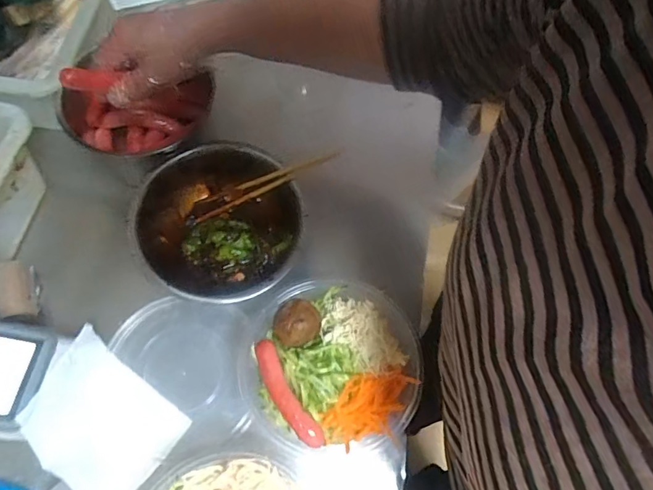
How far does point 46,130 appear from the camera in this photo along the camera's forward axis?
62.1cm

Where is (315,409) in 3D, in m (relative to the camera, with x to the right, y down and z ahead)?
(-0.010, 0.147, 0.422)

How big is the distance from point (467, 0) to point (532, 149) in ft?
0.497

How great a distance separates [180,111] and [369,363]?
0.394m

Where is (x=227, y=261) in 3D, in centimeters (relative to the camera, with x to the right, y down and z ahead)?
(-11.1, 1.9, 52.6)

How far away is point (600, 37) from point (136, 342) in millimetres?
473

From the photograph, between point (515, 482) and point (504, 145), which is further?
point (504, 145)

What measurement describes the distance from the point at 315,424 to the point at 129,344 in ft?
0.706

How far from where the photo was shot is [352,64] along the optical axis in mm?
434

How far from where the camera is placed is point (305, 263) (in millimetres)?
569

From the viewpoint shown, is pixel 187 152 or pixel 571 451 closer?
pixel 571 451

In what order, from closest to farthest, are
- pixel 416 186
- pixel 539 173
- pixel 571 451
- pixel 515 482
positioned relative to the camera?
pixel 571 451
pixel 515 482
pixel 539 173
pixel 416 186

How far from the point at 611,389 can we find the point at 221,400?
38.4cm

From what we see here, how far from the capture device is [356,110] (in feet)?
2.077

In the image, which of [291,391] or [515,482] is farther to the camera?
[291,391]

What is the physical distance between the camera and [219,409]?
481mm

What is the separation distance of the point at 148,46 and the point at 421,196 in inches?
21.43

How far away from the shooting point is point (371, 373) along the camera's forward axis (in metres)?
0.440

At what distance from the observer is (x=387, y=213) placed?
830 mm

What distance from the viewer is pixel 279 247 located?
0.526 meters

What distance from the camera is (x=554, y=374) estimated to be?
21.6cm

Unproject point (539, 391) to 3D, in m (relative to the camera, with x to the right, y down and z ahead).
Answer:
(0.101, 0.070, 0.224)

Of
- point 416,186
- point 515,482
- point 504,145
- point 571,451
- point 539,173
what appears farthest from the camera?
point 416,186
